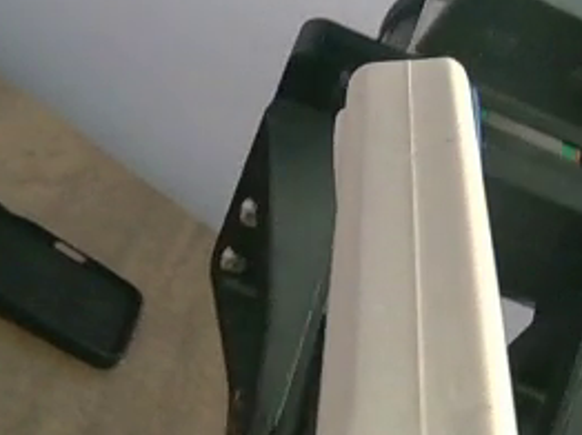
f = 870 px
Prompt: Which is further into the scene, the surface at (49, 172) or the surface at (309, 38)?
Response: surface at (49, 172)

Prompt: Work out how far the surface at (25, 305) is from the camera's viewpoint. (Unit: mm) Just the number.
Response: 501

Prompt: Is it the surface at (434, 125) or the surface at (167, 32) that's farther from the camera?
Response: surface at (167, 32)

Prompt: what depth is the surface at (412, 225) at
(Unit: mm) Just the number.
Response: 74

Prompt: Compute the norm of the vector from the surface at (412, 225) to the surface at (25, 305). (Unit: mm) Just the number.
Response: 457

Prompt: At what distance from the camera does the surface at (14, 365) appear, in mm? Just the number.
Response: 474

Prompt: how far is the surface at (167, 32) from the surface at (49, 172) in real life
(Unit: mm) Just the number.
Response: 155

